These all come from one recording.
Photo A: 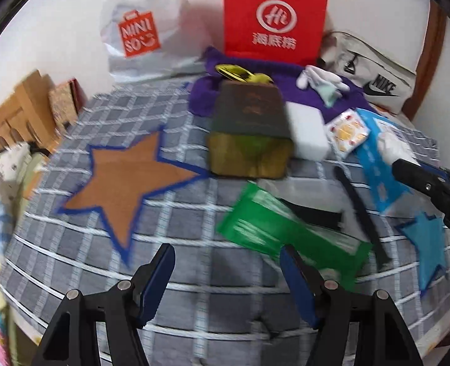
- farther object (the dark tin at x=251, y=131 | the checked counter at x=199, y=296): The dark tin.
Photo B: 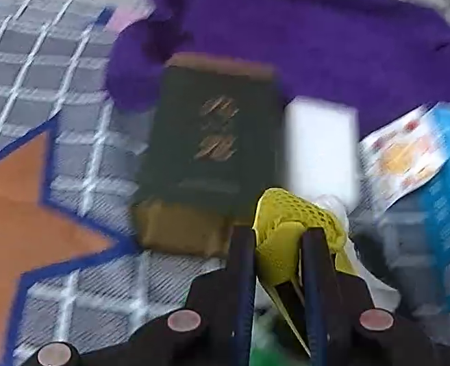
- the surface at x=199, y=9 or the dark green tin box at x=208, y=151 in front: The dark green tin box at x=208, y=151.
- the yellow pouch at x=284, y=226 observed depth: 0.123 m.
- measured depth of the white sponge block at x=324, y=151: 0.290 m.
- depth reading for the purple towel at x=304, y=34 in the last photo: 0.417 m.
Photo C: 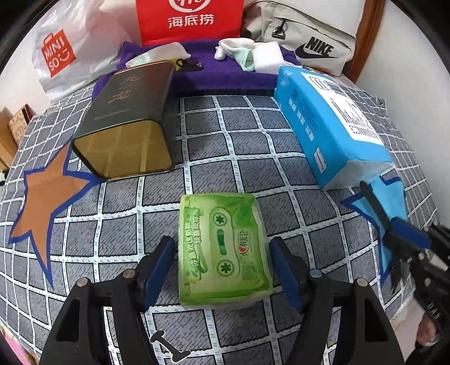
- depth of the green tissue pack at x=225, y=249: 0.100 m.
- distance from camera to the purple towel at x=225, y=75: 0.179 m.
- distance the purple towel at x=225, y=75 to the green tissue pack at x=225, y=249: 0.199 m.
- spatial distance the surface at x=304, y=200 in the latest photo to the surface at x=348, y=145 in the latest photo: 0.063 m.
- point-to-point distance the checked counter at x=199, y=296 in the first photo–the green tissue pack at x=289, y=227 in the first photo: 0.091 m.
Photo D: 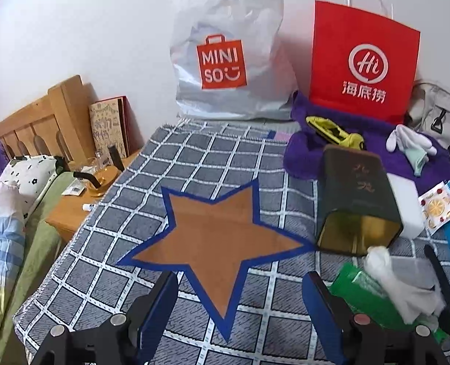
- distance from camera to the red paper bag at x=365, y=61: 0.338 m.
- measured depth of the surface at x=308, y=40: 0.437 m.
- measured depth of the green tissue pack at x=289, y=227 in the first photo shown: 0.143 m.
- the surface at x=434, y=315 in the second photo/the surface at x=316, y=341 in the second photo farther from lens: The surface at x=434, y=315 in the second photo.
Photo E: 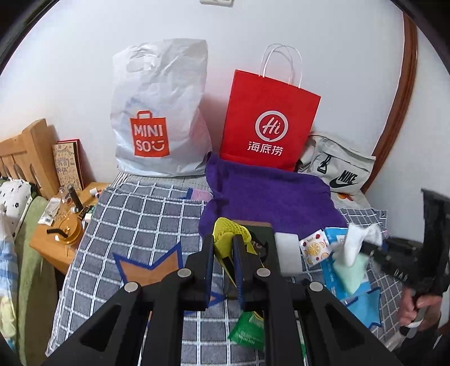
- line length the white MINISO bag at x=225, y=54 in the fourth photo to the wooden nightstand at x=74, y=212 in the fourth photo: 0.549 m.
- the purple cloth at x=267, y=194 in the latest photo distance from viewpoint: 0.438 m.
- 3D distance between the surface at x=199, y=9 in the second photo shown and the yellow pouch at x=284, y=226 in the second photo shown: 0.350 m.
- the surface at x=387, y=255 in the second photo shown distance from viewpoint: 0.290 m.
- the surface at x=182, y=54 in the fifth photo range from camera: 0.215 m.
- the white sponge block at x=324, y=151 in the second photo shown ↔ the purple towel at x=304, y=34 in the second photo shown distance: 0.184 m.
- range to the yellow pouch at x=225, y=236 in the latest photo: 0.121 m.
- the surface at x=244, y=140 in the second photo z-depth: 0.249 m.
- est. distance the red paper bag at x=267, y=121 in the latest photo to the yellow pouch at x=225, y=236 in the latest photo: 0.355 m.
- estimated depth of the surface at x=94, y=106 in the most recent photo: 0.409 m.
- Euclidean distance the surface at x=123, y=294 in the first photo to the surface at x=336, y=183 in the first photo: 0.233 m.
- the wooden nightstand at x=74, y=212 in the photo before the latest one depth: 0.535 m.
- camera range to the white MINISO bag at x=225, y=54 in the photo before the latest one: 0.343 m.
